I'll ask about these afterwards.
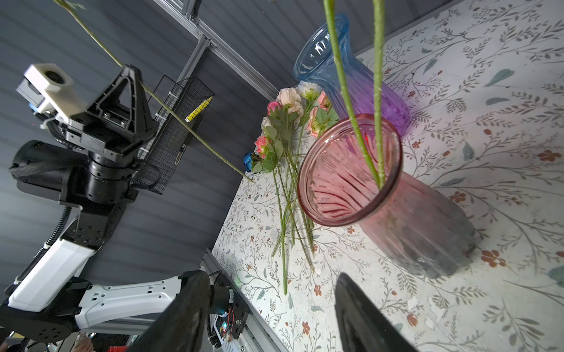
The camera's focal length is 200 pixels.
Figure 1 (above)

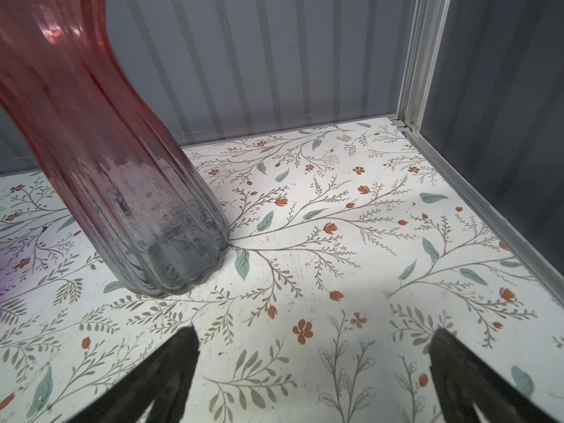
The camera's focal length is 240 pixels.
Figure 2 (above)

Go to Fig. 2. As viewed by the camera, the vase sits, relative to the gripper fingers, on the left.
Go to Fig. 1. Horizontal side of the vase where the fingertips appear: left
